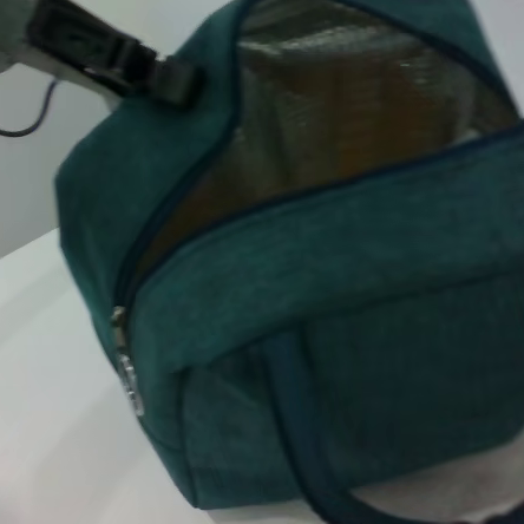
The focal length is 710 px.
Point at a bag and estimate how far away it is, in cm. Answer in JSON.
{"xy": [327, 259], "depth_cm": 24.9}
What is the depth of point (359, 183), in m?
0.263
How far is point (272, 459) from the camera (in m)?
0.302
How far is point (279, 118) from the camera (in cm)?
33.6
